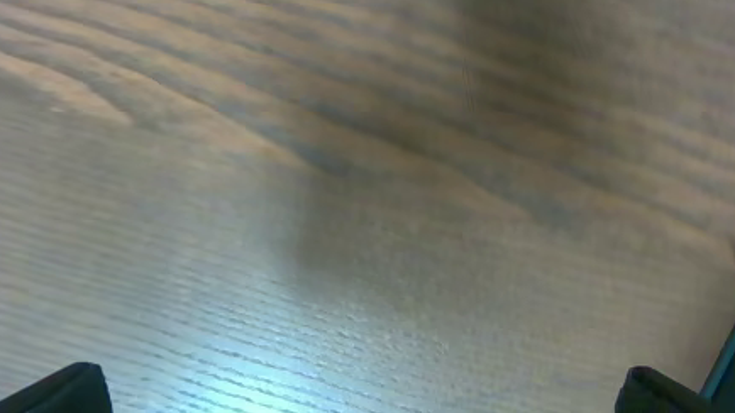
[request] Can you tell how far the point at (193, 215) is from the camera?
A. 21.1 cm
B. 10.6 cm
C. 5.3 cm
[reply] A. 21.1 cm
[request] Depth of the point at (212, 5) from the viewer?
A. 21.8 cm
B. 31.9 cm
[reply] A. 21.8 cm
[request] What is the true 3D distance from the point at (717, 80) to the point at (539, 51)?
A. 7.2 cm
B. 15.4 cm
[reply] A. 7.2 cm
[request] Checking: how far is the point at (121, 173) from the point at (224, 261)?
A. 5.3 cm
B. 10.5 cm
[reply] A. 5.3 cm
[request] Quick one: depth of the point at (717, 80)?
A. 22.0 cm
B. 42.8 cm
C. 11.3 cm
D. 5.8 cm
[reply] A. 22.0 cm
